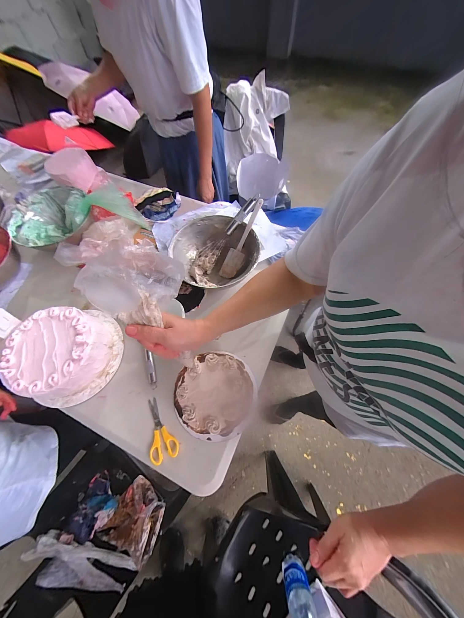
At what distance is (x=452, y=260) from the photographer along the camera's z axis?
0.150 meters

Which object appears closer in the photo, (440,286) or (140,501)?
(440,286)

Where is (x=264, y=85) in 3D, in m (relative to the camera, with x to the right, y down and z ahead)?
(0.164, -1.137, 1.023)

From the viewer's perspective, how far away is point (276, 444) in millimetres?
1036

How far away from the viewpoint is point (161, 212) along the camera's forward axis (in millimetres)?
691

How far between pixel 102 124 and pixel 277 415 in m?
2.444

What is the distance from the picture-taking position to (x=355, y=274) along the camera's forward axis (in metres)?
0.212

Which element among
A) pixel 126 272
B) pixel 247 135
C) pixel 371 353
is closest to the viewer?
pixel 371 353

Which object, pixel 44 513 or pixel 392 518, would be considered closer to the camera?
pixel 392 518

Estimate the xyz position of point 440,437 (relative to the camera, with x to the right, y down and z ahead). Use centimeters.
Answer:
(18.0, 11.1, 17.3)

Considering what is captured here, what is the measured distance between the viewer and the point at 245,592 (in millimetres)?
580

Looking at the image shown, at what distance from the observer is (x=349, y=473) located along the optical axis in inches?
37.54

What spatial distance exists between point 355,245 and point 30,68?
244.1 centimetres

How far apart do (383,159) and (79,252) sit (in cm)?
66.1

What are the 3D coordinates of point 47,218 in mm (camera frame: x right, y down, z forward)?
(-595, -291, 650)

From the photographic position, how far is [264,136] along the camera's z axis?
1.125m

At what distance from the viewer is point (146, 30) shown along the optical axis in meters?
0.439

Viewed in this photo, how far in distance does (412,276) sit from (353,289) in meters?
0.050

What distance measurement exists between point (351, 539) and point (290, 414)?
797 mm

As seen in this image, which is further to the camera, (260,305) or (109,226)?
(109,226)

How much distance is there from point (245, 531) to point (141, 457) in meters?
0.472

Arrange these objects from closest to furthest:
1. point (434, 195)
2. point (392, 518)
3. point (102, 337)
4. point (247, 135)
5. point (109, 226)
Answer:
1. point (434, 195)
2. point (392, 518)
3. point (102, 337)
4. point (109, 226)
5. point (247, 135)

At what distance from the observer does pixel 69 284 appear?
0.602m
